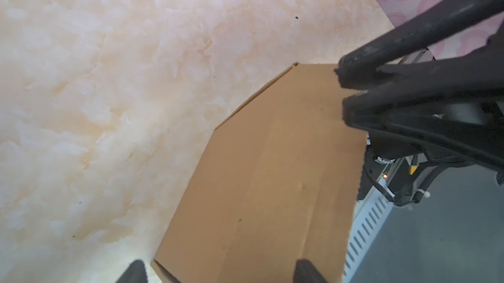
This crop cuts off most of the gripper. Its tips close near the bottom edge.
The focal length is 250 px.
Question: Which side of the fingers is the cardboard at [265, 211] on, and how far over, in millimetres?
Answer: right 21

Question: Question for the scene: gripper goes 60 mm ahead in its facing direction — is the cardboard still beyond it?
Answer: no

